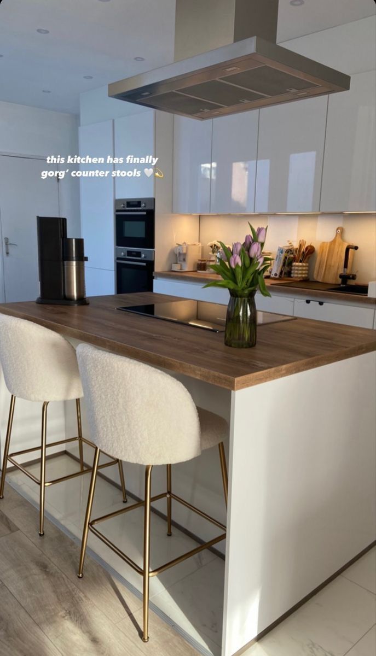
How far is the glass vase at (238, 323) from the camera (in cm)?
166.0
